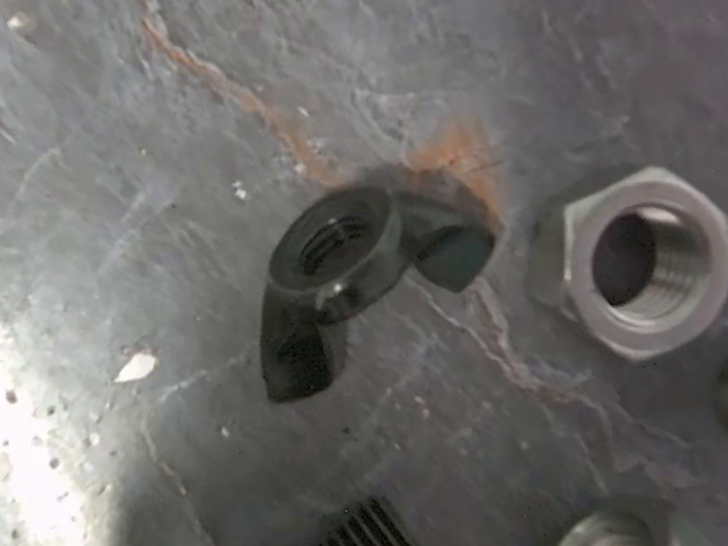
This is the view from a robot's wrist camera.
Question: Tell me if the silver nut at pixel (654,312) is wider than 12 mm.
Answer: Yes

